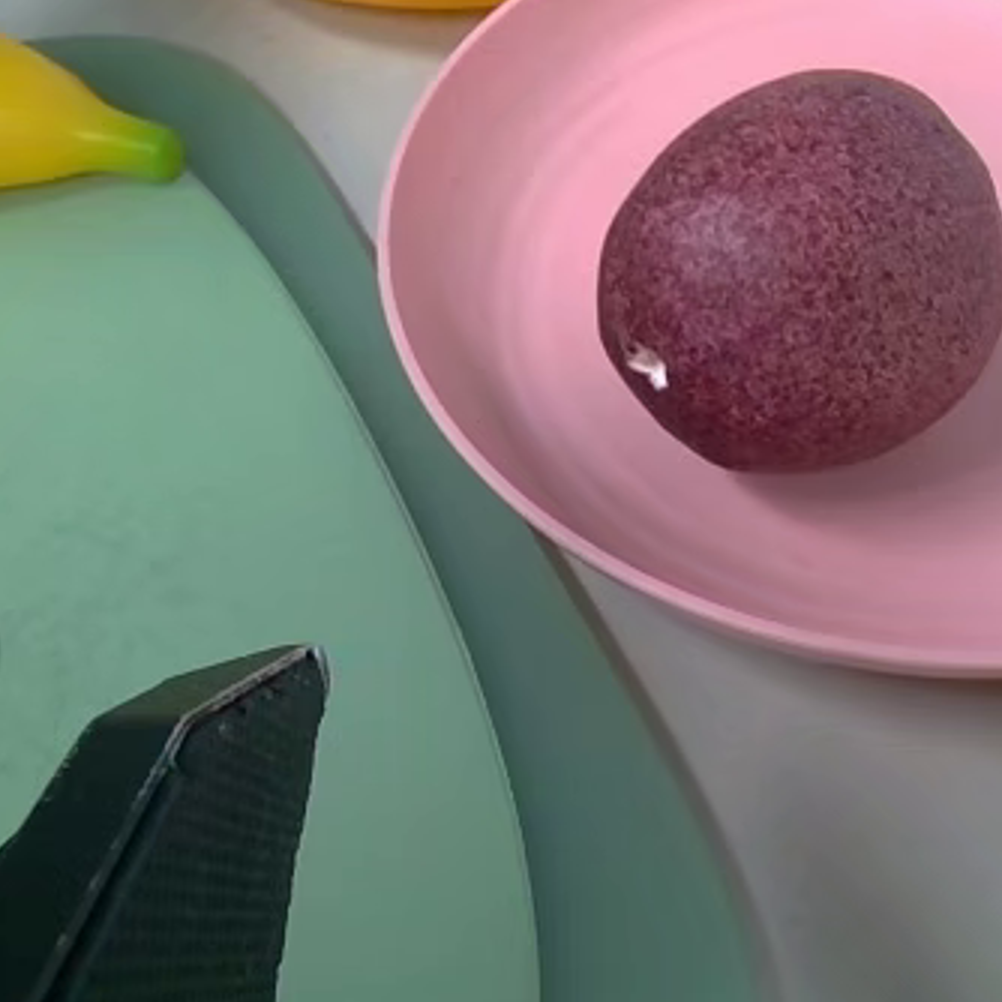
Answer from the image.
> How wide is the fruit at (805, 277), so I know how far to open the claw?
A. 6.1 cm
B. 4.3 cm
A
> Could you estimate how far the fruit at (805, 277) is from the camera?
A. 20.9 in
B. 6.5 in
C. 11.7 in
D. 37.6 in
B
